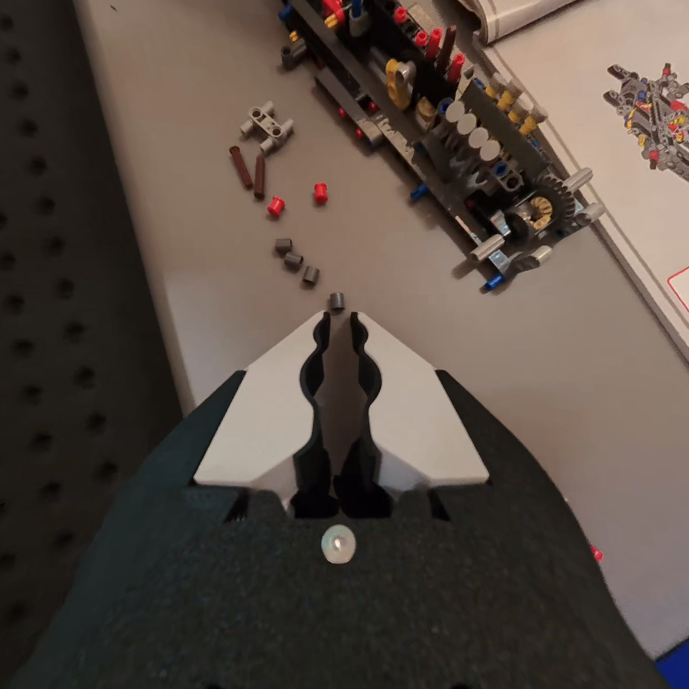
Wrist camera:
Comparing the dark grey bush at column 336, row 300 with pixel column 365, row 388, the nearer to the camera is pixel column 365, row 388.
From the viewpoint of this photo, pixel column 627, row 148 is 16.5 cm away.
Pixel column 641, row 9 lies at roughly 17.5 cm from the camera.
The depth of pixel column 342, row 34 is 16.8 cm.
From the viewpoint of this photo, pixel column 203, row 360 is 15.1 cm away.
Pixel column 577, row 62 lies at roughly 17.1 cm from the camera.
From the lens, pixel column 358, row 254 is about 16.0 cm away.
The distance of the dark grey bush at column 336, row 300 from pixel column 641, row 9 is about 25.9 cm.
